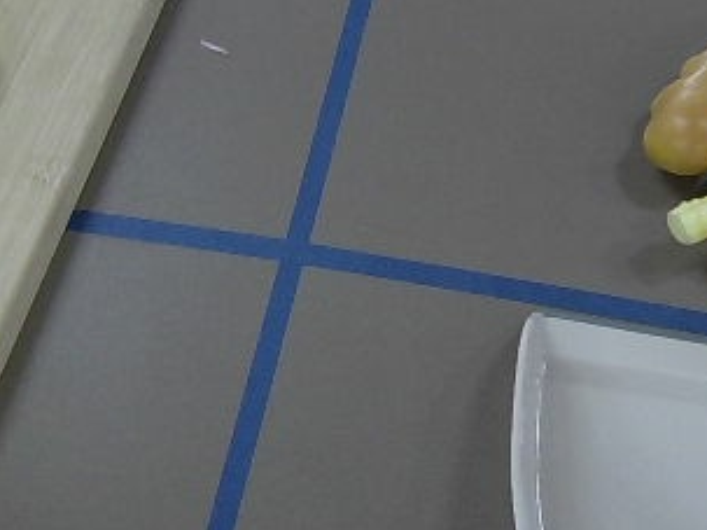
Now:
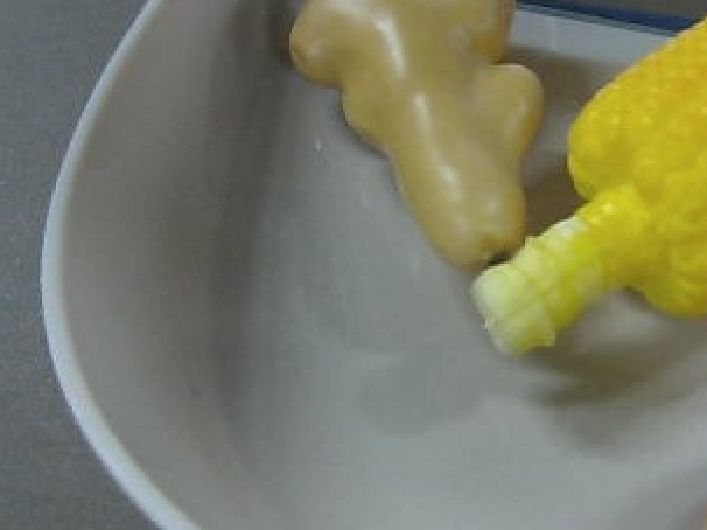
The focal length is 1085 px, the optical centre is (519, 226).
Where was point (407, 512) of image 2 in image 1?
out of view
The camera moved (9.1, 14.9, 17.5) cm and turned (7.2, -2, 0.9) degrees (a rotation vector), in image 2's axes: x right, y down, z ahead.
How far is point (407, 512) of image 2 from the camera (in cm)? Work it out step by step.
Match in image 1: out of view, so can't triangulate
Estimated depth ≈ 20.3 cm
